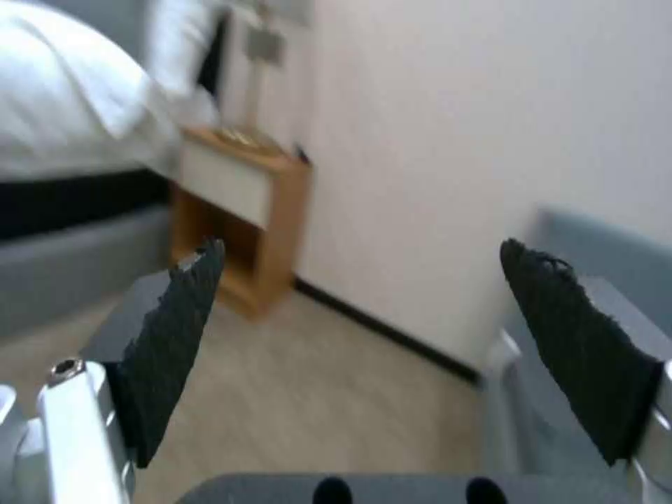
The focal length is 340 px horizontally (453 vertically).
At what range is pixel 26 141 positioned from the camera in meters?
0.782

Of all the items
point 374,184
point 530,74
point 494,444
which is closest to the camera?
point 494,444

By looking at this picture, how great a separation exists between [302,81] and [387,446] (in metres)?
1.029

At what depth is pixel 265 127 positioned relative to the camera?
1.429 metres

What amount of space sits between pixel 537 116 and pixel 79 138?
1.341 metres

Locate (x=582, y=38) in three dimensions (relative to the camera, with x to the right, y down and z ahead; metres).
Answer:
(0.731, -0.491, 1.027)

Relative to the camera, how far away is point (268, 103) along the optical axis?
4.598ft

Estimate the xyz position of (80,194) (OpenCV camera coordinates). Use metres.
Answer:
(-0.733, -0.127, 0.954)

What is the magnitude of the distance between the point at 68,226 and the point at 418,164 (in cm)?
111.2

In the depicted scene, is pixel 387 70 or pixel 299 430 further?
pixel 387 70

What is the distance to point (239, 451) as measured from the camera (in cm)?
80.9

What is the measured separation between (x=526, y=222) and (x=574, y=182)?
166mm

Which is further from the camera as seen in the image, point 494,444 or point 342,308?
point 342,308

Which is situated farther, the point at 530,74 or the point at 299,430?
the point at 530,74

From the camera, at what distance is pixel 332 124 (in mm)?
1333

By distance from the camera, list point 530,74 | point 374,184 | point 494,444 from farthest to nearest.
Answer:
point 374,184
point 530,74
point 494,444

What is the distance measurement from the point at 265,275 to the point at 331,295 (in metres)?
0.351

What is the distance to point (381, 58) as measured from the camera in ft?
4.025

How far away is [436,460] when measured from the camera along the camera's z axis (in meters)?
0.979

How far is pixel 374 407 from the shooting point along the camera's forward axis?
3.514 feet

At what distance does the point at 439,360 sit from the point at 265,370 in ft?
2.297

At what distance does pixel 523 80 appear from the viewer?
3.598 ft

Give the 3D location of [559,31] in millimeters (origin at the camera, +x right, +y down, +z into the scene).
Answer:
(675, -513, 1042)
